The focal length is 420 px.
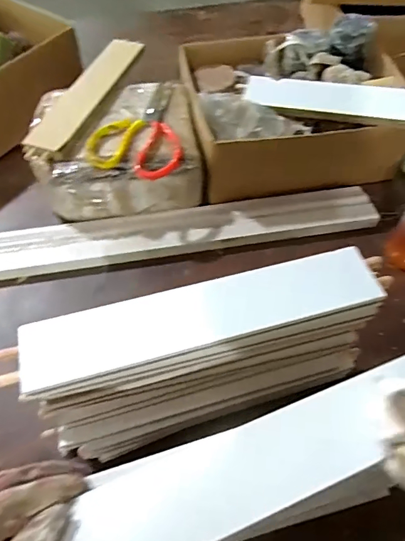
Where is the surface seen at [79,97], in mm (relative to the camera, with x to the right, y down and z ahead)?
(-178, -250, 613)

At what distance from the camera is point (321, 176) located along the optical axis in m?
0.704

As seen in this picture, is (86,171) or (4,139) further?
(4,139)

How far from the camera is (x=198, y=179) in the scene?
23.39 inches

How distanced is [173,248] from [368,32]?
45.3 cm

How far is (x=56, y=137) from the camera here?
0.559 m

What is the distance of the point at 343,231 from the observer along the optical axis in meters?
0.622

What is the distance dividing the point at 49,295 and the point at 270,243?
0.315 metres

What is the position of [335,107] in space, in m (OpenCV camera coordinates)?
(0.179, -0.220, 0.571)

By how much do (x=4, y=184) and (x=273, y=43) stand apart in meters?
0.481

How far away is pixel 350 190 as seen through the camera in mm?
660

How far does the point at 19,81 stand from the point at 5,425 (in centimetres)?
50.3

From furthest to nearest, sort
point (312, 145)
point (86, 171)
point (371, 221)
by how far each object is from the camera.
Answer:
point (312, 145)
point (371, 221)
point (86, 171)

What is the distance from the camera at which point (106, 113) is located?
0.601 m

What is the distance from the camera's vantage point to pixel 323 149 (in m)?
0.679

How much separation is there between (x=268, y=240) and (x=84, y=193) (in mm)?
264

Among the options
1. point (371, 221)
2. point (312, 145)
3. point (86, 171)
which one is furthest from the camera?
point (312, 145)

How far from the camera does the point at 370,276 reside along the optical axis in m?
0.353

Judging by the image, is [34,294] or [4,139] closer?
[34,294]

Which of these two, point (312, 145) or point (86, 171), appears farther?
point (312, 145)

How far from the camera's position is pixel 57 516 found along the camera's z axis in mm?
247

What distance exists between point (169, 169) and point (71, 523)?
408 millimetres

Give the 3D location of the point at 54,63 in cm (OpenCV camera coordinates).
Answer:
(-24.0, -33.6, 68.8)
